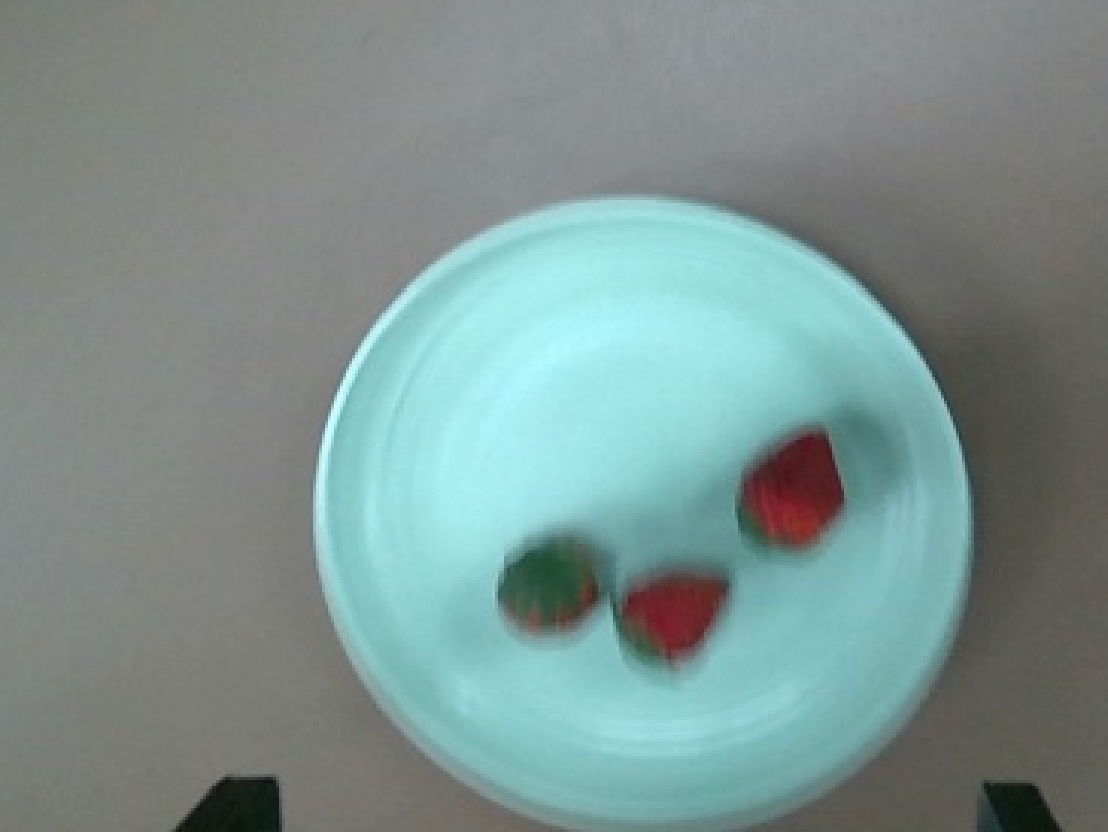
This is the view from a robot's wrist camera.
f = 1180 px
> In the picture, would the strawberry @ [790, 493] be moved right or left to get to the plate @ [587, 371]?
Left
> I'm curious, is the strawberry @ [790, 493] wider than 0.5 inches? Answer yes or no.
Yes
